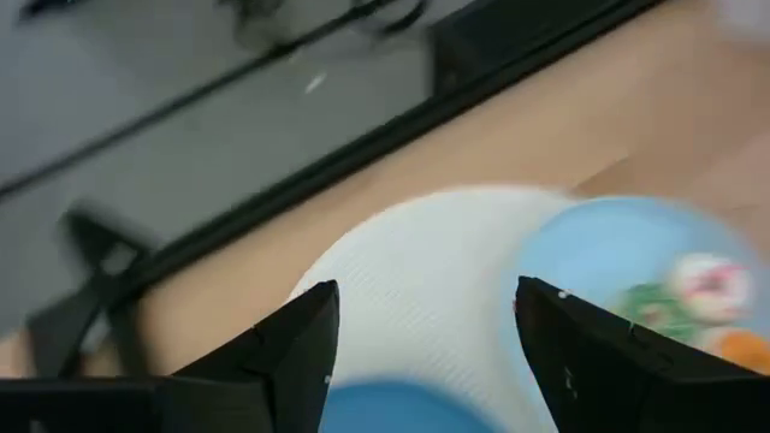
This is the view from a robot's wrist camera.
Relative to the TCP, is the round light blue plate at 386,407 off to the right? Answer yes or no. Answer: no
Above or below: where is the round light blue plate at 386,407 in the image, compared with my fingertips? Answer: below
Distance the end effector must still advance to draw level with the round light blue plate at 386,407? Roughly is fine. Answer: approximately 10 centimeters
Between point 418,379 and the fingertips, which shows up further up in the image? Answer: the fingertips
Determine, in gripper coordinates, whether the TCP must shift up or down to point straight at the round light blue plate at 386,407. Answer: down
